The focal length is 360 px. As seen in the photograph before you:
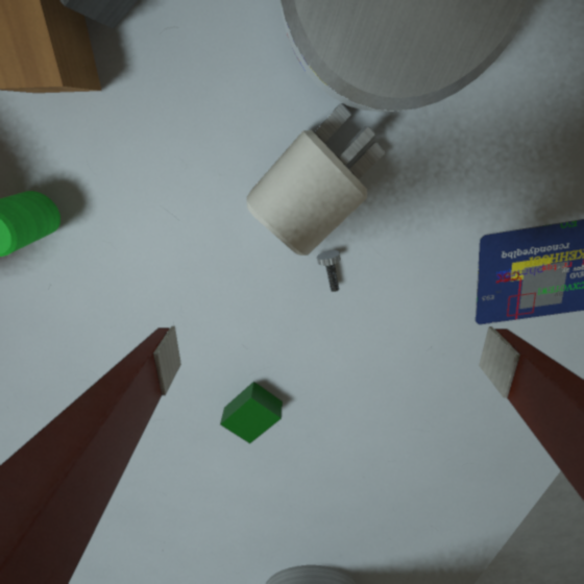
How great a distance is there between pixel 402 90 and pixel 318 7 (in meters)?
0.038

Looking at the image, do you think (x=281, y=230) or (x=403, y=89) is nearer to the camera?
(x=403, y=89)

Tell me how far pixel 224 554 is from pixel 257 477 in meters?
0.106

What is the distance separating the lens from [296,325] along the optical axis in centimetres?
20.8

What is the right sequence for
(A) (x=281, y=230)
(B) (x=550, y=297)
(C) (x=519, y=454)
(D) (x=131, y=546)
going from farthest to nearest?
(D) (x=131, y=546) > (C) (x=519, y=454) > (B) (x=550, y=297) > (A) (x=281, y=230)

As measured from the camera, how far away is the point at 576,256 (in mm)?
187

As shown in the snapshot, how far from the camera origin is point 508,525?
0.289 metres

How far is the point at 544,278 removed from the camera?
0.632 feet

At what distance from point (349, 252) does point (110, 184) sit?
124mm

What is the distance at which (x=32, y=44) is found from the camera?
125 mm

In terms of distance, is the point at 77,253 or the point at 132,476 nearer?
the point at 77,253

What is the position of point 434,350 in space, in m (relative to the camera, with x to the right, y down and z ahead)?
(0.085, 0.035, 0.215)

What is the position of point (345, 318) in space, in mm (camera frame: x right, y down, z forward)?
(31, 15, 206)

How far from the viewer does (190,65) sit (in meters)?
0.152

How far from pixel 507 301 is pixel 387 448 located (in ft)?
0.422

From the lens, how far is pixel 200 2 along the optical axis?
143mm

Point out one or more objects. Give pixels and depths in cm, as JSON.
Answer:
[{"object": "plug", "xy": [313, 186], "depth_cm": 14.0}, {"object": "card", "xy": [531, 272], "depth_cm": 19.1}, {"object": "cylinder", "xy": [26, 220], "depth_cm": 15.8}, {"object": "block", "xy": [251, 413], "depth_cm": 21.9}, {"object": "bolt", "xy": [331, 269], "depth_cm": 18.4}]

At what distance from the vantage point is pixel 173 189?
17.5 cm
